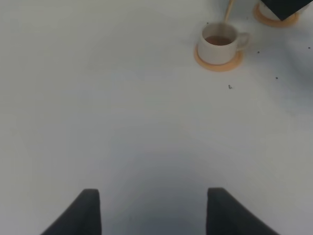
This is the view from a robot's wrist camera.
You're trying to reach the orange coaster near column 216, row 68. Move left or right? Pretty sure it's right.
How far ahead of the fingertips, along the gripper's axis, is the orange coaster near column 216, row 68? About 0.257 m.
